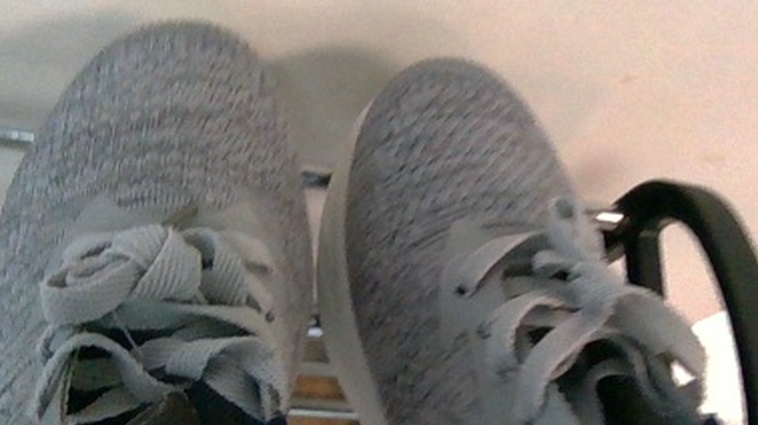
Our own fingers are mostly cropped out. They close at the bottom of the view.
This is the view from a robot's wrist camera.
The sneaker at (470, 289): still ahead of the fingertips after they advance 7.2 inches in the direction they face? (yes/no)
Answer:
No.
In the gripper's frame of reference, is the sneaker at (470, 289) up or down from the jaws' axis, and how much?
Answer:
Down by 1.7 inches.
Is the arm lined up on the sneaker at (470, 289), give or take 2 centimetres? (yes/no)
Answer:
No.
